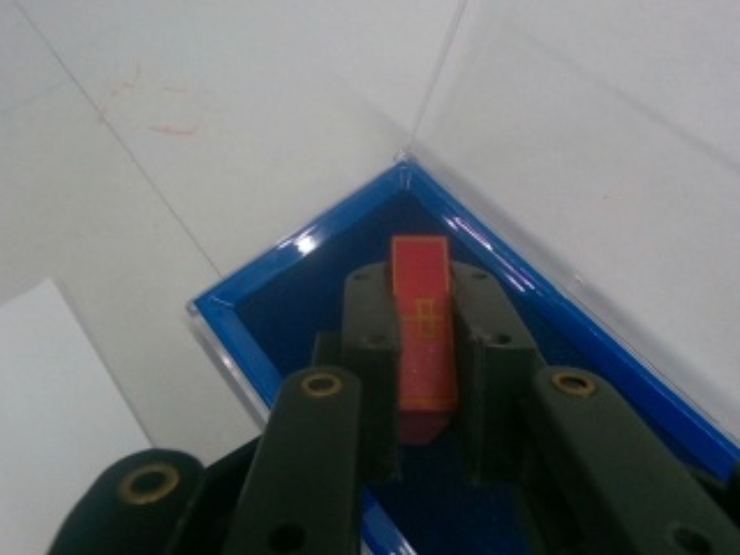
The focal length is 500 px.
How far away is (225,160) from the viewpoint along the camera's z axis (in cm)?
19.1

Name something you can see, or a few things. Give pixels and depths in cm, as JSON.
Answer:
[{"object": "blue case", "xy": [264, 304], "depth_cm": 14.5}, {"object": "red block", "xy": [422, 336], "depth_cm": 9.0}]

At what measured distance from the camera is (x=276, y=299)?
145mm

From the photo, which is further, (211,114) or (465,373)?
(211,114)

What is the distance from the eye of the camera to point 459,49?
0.709 ft

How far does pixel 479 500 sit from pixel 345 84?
0.540ft

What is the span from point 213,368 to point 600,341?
0.111 metres

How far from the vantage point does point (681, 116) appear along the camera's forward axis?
0.193 metres

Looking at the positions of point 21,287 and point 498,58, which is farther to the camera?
point 498,58

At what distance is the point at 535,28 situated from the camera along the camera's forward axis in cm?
22.0

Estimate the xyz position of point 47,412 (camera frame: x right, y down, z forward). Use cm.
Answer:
(-9.5, 4.0, 14.7)

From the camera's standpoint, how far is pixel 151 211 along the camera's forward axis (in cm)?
18.2

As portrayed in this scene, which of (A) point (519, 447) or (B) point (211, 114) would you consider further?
(B) point (211, 114)

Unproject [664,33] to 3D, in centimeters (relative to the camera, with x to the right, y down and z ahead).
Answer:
(12.8, -10.6, 21.6)

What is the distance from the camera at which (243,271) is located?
14.8 cm

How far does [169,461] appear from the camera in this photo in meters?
0.061

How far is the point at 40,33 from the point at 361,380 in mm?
252
